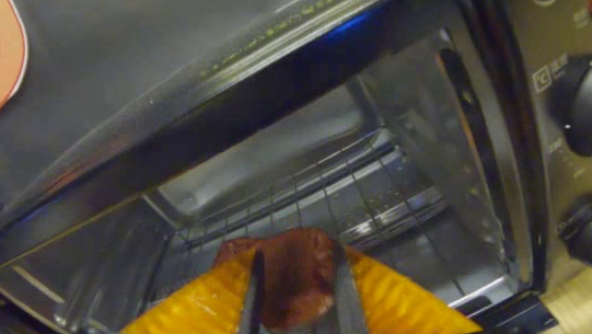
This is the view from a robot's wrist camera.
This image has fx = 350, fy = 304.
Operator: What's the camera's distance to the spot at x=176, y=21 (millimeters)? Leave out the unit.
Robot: 435
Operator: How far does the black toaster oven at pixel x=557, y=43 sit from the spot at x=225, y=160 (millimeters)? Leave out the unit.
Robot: 294
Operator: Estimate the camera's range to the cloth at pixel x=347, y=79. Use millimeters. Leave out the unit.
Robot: Not in this picture
